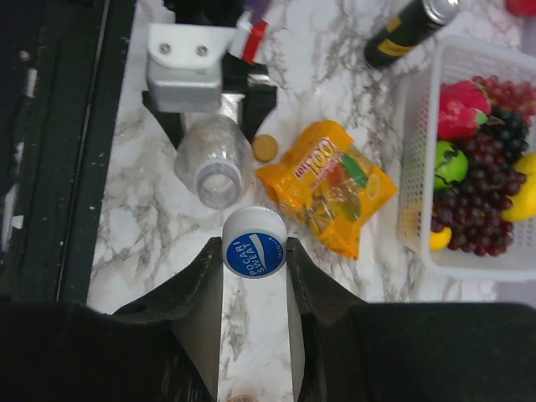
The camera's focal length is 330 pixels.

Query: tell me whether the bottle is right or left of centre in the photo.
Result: right
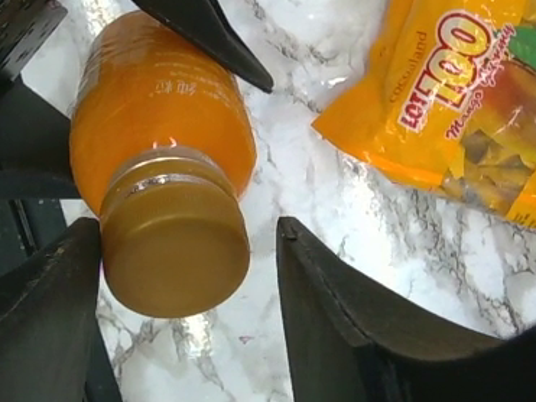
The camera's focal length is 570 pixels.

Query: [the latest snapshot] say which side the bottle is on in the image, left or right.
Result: left
